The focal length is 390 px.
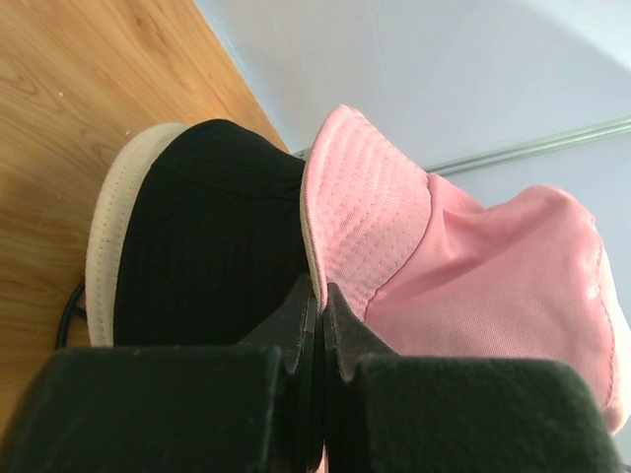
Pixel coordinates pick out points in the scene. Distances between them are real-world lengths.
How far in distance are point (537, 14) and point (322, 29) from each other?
14.50 inches

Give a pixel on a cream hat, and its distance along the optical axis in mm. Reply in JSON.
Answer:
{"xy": [113, 236], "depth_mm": 171}

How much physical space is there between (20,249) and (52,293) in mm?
31

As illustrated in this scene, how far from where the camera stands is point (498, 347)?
0.558ft

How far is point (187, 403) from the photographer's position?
32 millimetres

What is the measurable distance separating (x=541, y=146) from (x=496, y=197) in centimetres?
17.6

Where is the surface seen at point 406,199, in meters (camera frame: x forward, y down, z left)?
(0.195, -0.020, -0.043)

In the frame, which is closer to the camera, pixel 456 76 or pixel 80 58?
pixel 80 58

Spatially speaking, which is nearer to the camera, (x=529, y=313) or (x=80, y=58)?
(x=529, y=313)

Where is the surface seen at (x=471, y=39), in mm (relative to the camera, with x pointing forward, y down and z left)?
(677, -355, -267)

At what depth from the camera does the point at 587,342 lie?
163mm

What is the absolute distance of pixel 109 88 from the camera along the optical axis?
1.053 feet

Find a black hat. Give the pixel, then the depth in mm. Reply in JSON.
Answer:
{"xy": [207, 236], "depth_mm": 181}

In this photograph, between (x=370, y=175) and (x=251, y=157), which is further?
(x=251, y=157)

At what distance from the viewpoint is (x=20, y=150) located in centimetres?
23.0

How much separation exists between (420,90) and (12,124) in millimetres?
709

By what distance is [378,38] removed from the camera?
0.66 meters

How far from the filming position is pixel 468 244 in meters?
0.20

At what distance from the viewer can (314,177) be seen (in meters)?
0.15
